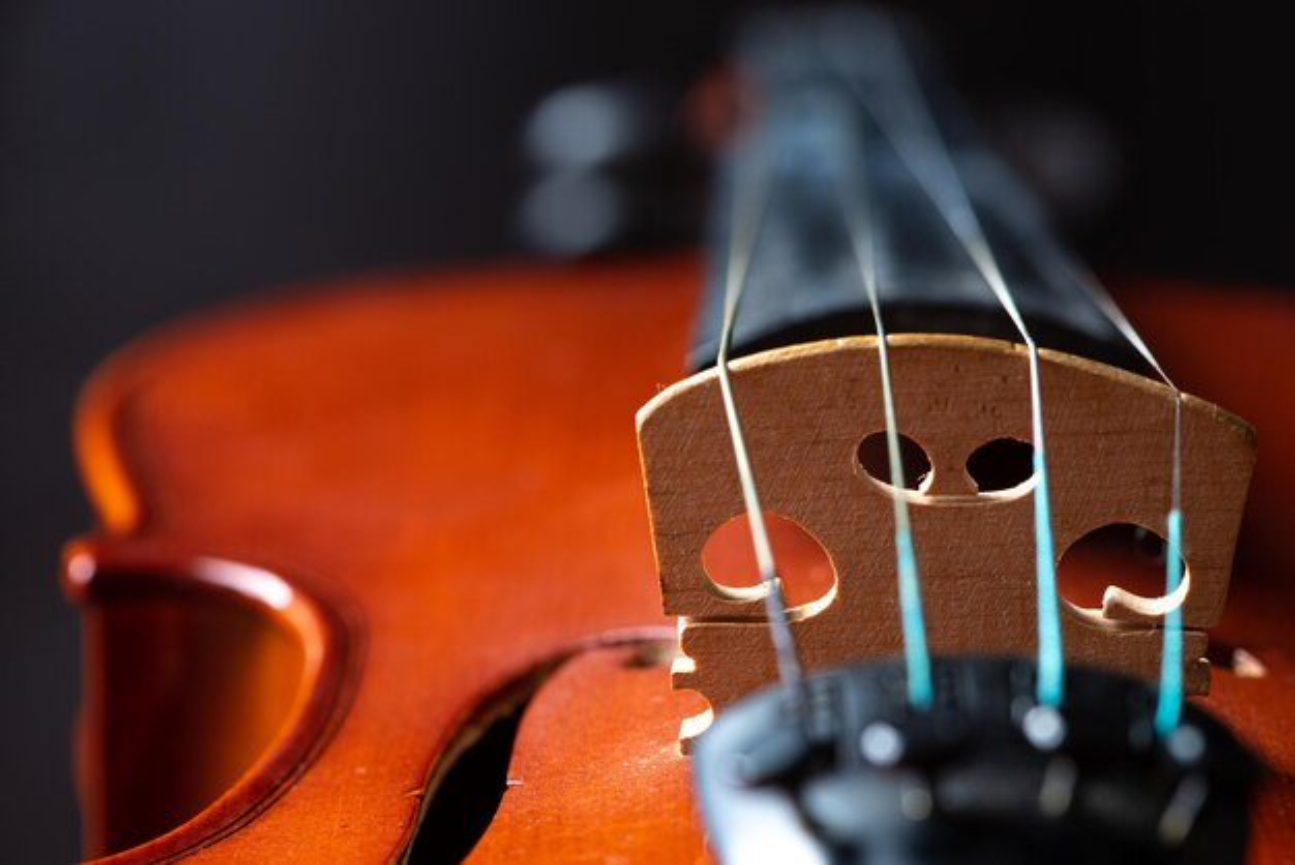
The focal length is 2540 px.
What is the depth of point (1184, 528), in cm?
17.1
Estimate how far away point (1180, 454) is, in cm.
17.0
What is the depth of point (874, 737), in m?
0.152
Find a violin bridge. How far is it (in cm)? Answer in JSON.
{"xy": [944, 505], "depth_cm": 17.2}
